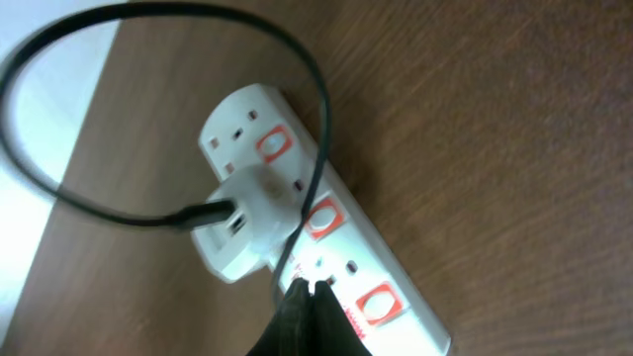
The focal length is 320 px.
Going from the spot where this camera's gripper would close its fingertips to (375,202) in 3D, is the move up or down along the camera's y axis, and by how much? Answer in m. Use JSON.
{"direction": "up", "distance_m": 0.020}

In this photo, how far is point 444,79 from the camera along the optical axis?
159 millimetres

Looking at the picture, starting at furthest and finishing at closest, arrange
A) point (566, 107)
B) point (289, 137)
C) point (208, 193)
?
1. point (208, 193)
2. point (289, 137)
3. point (566, 107)

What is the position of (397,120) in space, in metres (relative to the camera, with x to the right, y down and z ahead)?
(0.045, -0.031, 0.175)

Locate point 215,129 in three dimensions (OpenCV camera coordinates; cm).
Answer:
(-6.8, -3.3, 22.1)

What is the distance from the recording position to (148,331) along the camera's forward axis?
0.359m

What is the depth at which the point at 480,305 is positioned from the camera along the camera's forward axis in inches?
6.25

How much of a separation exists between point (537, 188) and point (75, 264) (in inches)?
22.40

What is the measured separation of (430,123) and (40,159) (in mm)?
483

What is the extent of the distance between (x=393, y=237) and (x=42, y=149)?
1.486 feet

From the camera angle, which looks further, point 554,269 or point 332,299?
point 554,269

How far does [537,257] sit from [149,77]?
33.6cm

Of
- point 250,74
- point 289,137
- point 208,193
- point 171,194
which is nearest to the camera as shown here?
point 289,137

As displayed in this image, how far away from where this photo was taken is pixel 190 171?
0.940ft

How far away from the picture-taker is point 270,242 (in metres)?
0.170

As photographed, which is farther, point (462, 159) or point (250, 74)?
point (250, 74)

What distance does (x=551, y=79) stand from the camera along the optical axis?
0.443 feet

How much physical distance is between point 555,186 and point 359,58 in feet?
0.381

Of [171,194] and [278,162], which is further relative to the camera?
[171,194]

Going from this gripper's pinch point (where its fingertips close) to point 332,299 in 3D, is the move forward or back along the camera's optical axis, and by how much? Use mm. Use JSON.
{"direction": "back", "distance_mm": 17}

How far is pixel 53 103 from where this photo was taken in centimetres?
36.2

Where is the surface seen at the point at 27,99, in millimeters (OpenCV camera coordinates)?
(-306, -83, 340)

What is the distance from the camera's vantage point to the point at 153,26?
0.298 m

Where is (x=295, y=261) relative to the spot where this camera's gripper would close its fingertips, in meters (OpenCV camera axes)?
(-0.011, 0.015, 0.095)

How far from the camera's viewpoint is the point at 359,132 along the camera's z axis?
7.41 inches

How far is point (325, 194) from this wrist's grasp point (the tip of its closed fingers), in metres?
0.091

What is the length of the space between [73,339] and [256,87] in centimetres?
55.0
